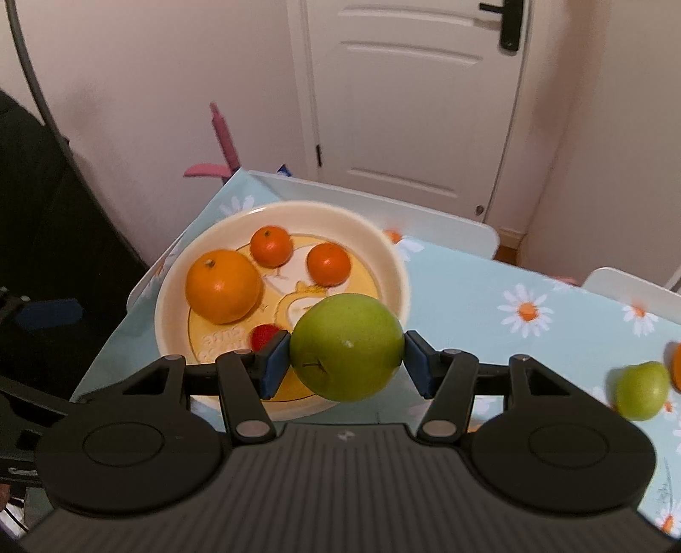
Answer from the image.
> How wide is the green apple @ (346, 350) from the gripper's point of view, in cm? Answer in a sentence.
For the green apple @ (346, 350), the width is 4.7 centimetres.
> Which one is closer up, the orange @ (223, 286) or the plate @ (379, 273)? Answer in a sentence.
Comparing the orange @ (223, 286) with the plate @ (379, 273), the nearer to the camera is the orange.
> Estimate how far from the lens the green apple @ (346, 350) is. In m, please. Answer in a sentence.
Measured from the camera, the green apple @ (346, 350) is 0.115 metres away.
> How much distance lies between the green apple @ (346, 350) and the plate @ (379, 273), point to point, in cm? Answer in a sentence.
Measured point to point, the green apple @ (346, 350) and the plate @ (379, 273) are 15.2 centimetres apart.
